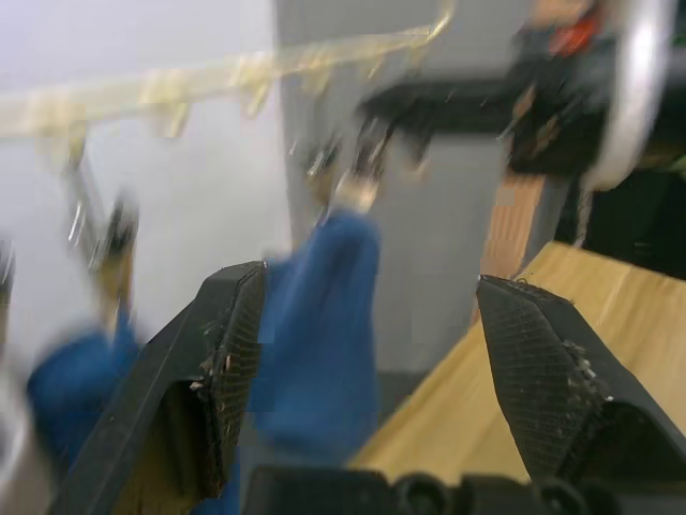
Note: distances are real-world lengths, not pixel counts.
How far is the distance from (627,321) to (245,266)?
0.438m

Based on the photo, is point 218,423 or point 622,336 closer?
point 218,423

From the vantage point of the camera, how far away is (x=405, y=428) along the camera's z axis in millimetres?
314

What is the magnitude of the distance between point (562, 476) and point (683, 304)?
47.6cm

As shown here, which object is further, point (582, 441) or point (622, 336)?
point (622, 336)

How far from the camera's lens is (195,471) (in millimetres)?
69

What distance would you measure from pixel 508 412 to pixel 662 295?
1.533 feet

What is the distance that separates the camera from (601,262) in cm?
50.3

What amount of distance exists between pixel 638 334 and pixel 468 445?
0.722 feet

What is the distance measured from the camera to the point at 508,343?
90mm

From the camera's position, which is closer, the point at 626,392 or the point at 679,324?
the point at 626,392

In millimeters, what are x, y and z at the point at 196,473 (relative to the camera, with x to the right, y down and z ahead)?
(-24, 36, 69)

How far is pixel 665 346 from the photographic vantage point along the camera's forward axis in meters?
0.377

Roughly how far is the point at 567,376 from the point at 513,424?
0.89 inches

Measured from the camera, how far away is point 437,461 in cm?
28.7

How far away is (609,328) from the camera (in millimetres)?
400

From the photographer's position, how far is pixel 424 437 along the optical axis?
1.004ft

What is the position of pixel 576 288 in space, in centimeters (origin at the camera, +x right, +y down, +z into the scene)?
(25.7, 3.4, 46.0)

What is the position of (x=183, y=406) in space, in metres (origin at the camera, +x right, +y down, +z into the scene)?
(-0.024, 0.022, 0.063)

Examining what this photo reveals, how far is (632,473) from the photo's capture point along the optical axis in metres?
0.062

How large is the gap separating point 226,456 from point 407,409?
27.9 centimetres
